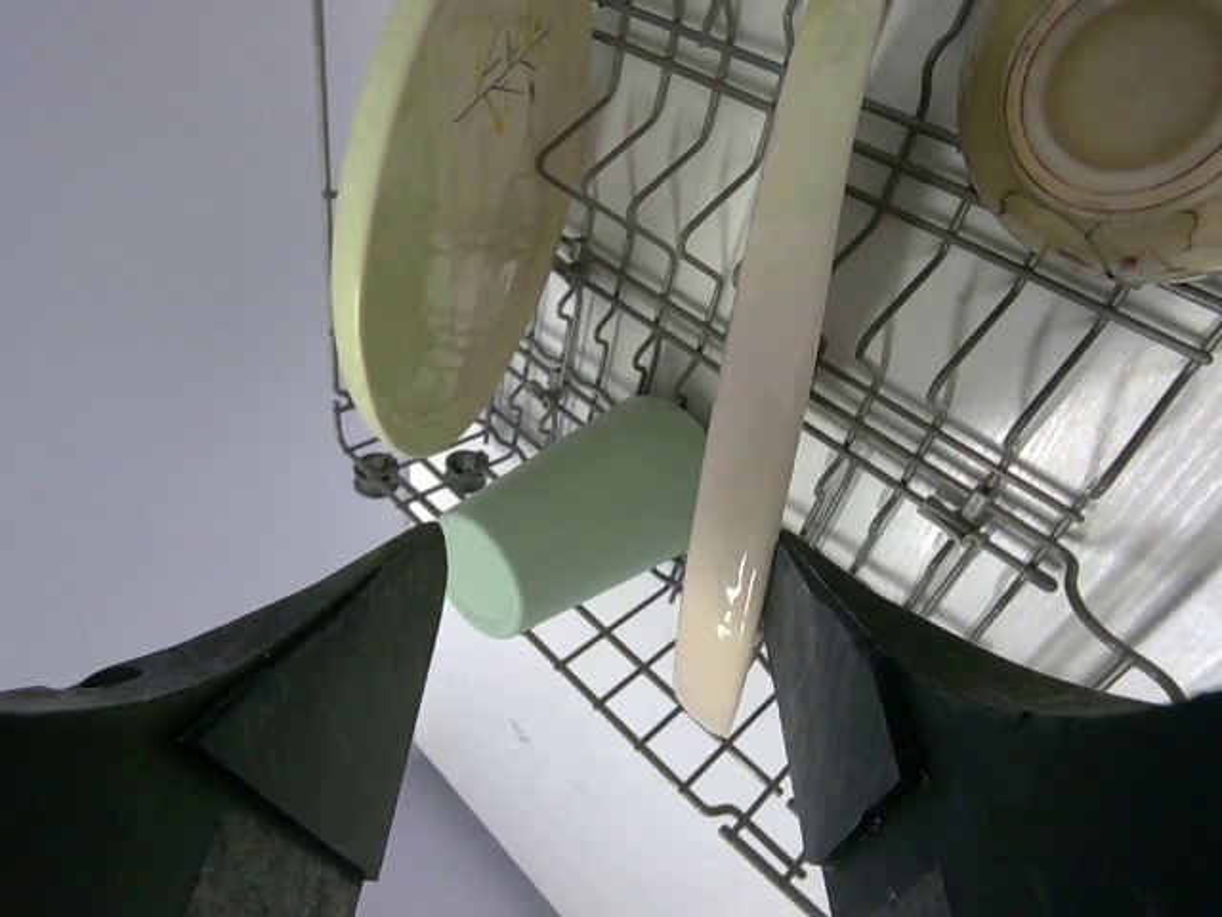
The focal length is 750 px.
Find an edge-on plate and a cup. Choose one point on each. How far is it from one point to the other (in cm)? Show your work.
Edge-on plate: at (774, 383), depth ≈ 12.6 cm
Cup: at (573, 512), depth ≈ 32.5 cm
Difference in the image plane ≈ 6.0 cm
Depth difference = 32.5 - 12.6 = 19.9 cm
Total distance = √(difference in the image plane² + depth difference²) = √(6.0² + 19.9²) = 20.8 cm
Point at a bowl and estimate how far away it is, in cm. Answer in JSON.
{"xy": [1098, 125], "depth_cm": 17.3}
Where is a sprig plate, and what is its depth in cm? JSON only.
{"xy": [449, 211], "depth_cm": 26.6}
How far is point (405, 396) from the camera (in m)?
0.272
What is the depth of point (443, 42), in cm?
21.9
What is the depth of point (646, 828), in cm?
60.3
